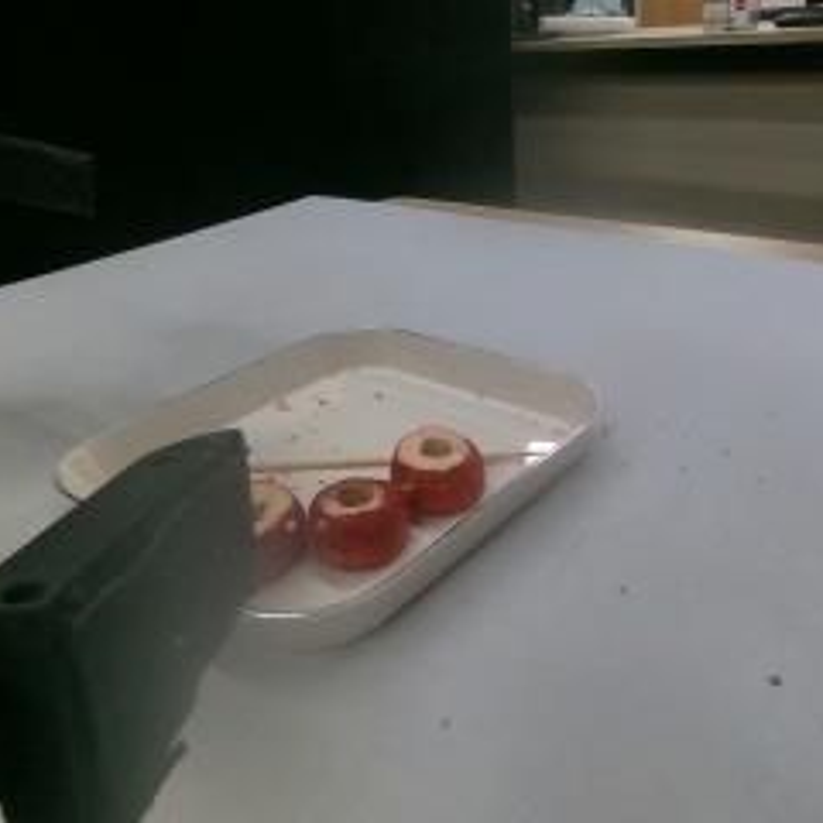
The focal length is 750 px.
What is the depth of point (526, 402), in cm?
29.5
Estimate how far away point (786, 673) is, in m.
0.175
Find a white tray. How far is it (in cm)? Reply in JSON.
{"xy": [324, 402], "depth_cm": 31.2}
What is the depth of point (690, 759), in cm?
15.7
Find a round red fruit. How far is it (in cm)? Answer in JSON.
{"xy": [361, 516], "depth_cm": 20.8}
